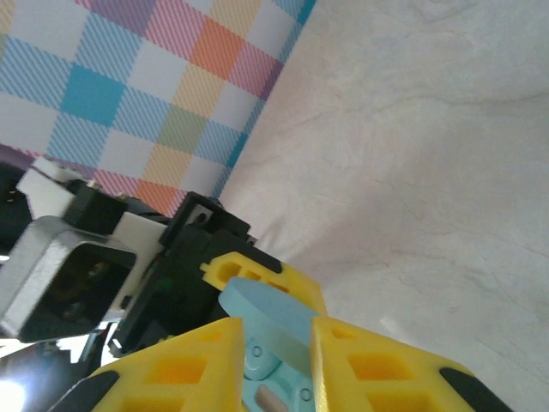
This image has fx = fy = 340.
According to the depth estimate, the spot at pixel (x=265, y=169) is 25.7 inches from the camera.
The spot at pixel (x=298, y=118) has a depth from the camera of 24.0 inches.
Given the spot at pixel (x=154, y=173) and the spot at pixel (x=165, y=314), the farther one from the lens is the spot at pixel (x=154, y=173).
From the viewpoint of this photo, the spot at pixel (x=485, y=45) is 14.9 inches away.
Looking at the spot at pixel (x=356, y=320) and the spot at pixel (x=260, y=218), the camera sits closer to the spot at pixel (x=356, y=320).
